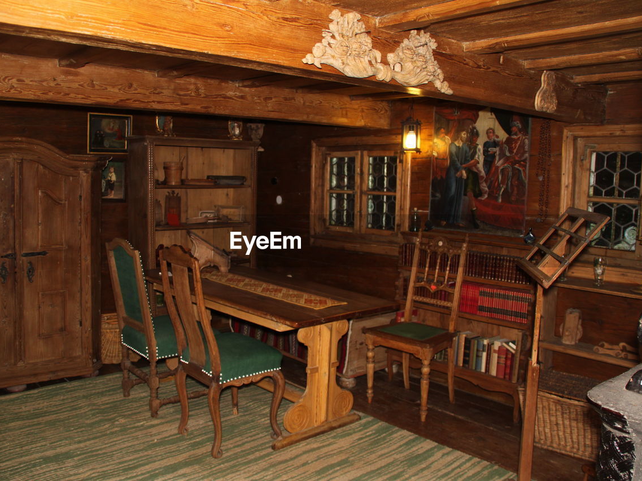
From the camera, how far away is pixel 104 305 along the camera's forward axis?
5.27 metres

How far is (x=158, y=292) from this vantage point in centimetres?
524

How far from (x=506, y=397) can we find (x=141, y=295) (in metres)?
2.69

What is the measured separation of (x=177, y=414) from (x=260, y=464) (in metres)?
0.92

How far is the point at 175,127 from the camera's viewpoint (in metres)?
5.72

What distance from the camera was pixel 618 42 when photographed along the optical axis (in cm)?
285

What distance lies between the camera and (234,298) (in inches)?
155

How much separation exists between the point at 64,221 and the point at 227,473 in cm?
235

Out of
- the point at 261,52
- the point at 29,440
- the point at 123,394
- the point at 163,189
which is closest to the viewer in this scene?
the point at 261,52

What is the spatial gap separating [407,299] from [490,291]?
2.05ft

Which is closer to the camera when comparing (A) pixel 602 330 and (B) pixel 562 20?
(B) pixel 562 20

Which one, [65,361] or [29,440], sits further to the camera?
[65,361]

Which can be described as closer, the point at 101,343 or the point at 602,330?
the point at 602,330

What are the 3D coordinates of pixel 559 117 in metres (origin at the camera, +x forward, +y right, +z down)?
(3.72, 1.47, -0.76)

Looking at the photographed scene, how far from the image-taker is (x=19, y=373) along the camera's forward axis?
443 centimetres

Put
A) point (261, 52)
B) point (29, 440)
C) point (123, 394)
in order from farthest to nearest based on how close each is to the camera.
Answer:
point (123, 394) → point (29, 440) → point (261, 52)

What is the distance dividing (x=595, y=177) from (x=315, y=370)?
2307 mm

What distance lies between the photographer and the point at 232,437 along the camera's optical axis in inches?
147

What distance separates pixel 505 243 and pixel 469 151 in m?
0.79

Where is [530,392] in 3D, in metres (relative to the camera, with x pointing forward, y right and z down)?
(2.83, 0.99, 0.71)

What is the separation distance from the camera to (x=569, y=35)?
105 inches

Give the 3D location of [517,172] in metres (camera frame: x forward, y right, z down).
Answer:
(4.33, 1.41, -0.49)

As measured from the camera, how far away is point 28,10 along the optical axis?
1.74 meters
